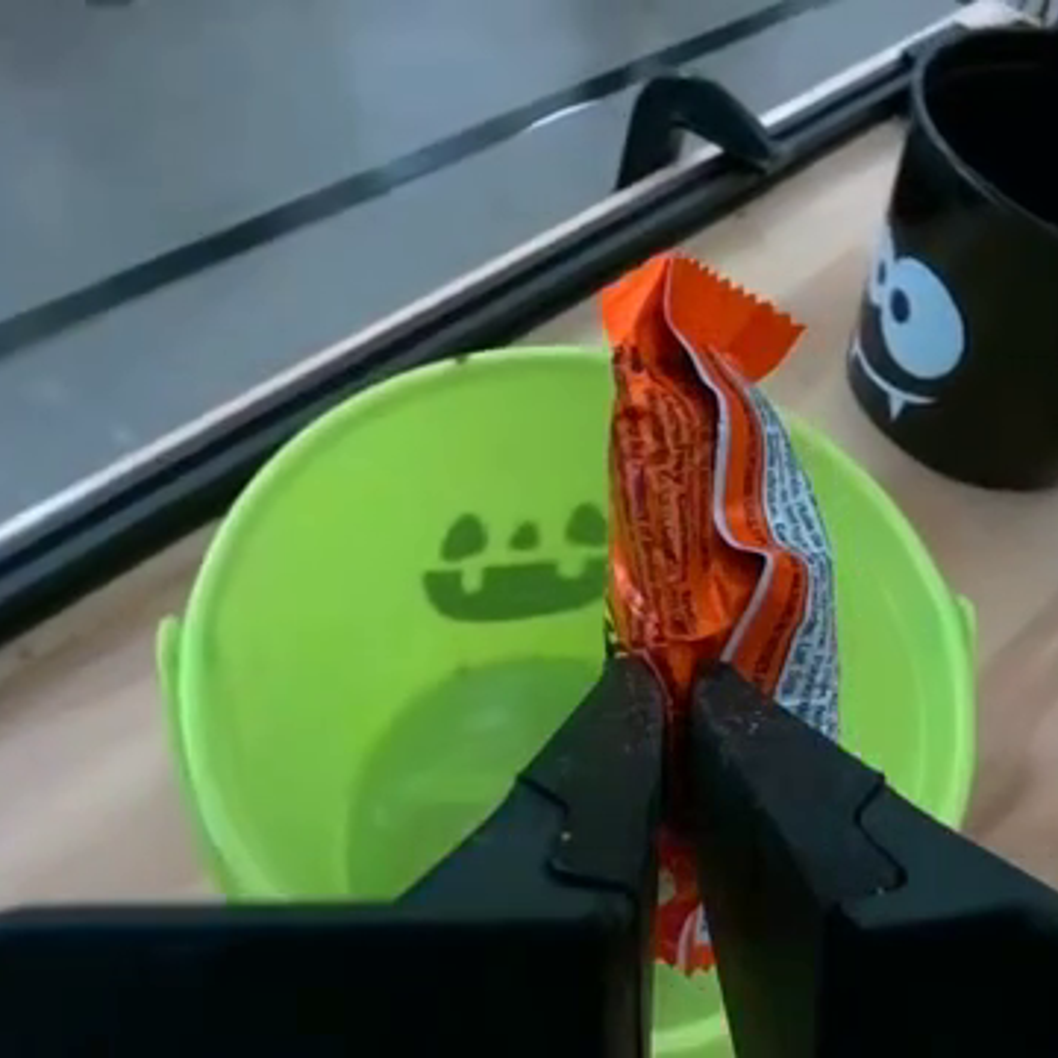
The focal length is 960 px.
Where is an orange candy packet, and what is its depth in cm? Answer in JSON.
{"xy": [718, 589], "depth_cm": 11.0}
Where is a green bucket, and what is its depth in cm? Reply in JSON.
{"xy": [380, 650], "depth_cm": 25.7}
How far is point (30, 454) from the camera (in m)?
1.334
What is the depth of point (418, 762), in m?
0.274
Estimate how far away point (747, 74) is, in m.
2.182
